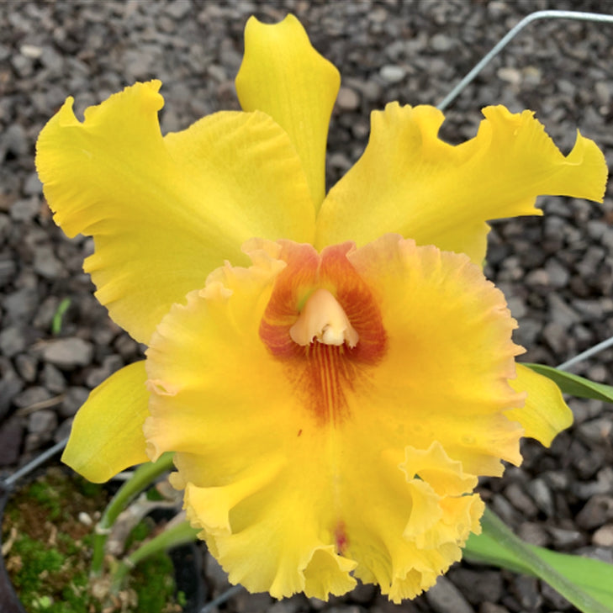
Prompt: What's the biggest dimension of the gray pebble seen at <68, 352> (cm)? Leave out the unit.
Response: 2.2

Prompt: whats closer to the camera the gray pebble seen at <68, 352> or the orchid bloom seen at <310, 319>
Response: orchid bloom

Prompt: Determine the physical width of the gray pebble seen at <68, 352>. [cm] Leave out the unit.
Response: 1.3

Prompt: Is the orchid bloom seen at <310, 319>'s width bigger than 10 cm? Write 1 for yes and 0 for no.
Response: 1

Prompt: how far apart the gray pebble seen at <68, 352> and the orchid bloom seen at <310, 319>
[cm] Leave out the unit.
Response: 19.8

